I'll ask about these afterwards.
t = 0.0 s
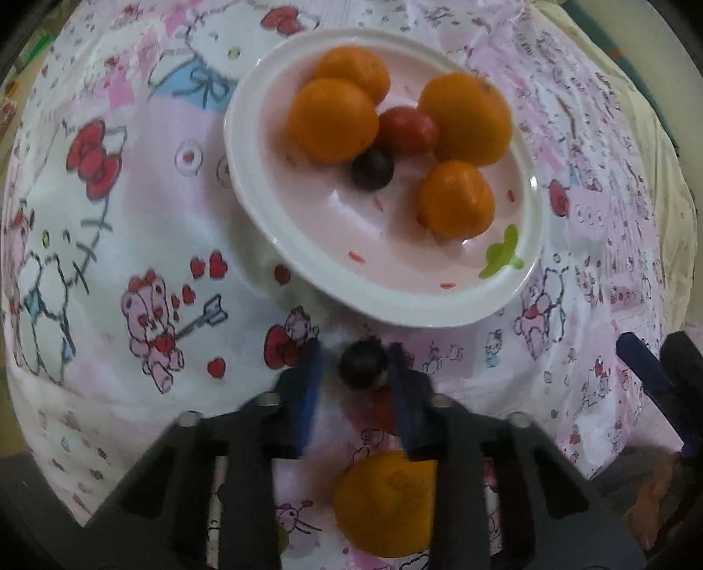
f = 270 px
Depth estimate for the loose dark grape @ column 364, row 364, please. around 11.1 centimetres
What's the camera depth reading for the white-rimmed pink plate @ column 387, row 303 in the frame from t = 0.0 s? around 10.9 centimetres
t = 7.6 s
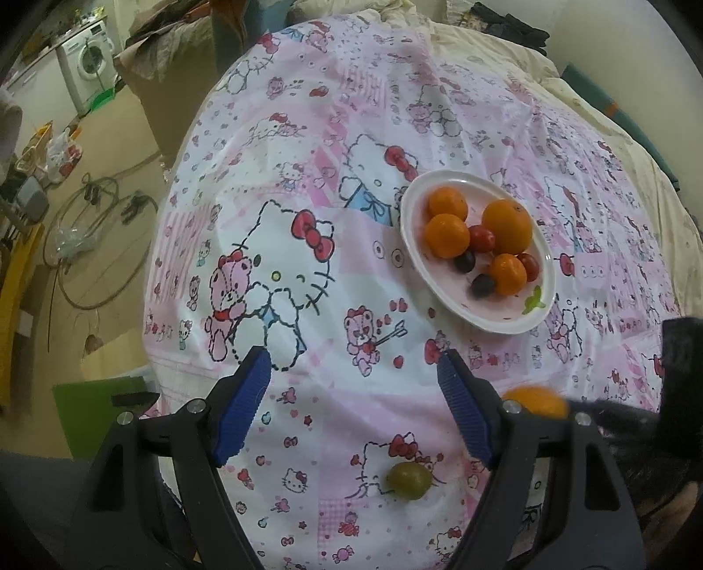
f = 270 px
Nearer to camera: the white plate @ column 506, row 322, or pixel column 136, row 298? the white plate @ column 506, row 322
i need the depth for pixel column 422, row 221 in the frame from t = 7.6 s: around 25.9 centimetres
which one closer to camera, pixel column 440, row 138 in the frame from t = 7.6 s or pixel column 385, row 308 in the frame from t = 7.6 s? pixel column 385, row 308 in the frame from t = 7.6 s
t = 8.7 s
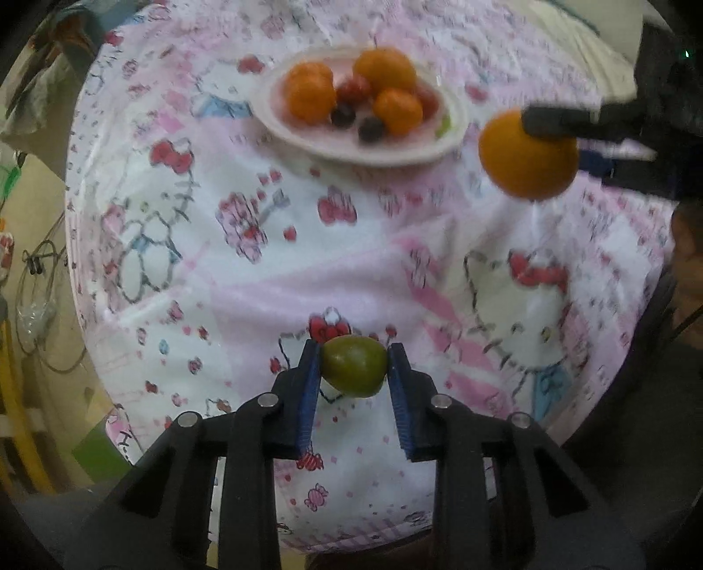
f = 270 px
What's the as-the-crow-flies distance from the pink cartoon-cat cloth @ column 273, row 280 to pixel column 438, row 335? around 10.8 centimetres
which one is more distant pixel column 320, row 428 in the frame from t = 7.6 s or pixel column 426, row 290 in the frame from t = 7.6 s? pixel column 426, row 290 in the frame from t = 7.6 s
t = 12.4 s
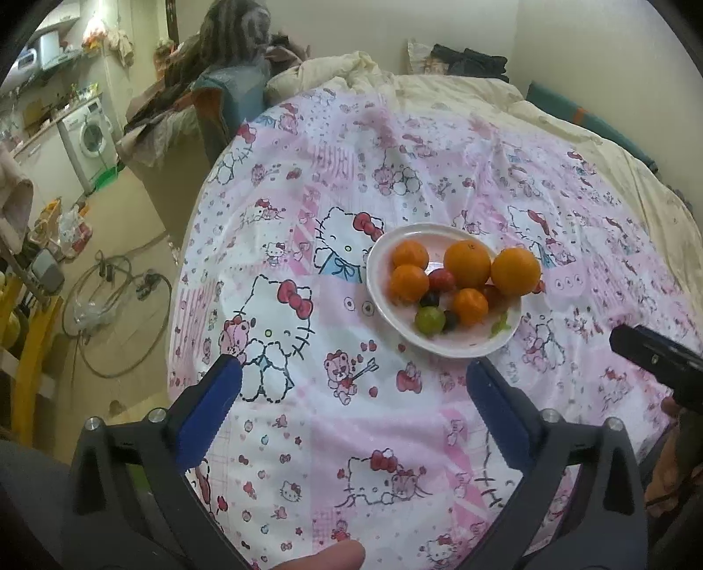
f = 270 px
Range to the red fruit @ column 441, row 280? around 29.5 centimetres
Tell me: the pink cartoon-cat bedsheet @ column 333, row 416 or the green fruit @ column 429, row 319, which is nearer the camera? the pink cartoon-cat bedsheet
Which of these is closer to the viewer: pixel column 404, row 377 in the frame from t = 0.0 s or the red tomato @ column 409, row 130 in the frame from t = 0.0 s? pixel column 404, row 377 in the frame from t = 0.0 s
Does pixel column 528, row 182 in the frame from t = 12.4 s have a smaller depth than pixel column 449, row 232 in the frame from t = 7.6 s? nope
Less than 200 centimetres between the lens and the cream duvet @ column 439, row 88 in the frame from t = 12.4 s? yep
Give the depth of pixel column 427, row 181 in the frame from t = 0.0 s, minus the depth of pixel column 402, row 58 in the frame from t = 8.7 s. -5.9 centimetres
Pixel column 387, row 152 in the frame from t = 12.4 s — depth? around 47.4 centimetres
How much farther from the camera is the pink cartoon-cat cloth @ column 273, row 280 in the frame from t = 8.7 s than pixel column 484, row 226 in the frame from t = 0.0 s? 2.9 centimetres
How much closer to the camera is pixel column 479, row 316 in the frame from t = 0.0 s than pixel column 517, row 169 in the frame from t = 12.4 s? 37.5 centimetres
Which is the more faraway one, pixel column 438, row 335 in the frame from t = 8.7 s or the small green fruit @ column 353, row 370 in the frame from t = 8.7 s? pixel column 438, row 335 in the frame from t = 8.7 s
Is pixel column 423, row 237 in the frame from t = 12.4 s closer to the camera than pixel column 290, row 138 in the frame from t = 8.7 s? nope
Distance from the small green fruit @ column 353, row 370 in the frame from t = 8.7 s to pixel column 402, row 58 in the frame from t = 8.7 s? around 26.1 centimetres
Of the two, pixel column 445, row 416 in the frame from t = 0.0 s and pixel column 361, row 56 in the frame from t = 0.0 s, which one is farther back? pixel column 361, row 56 in the frame from t = 0.0 s
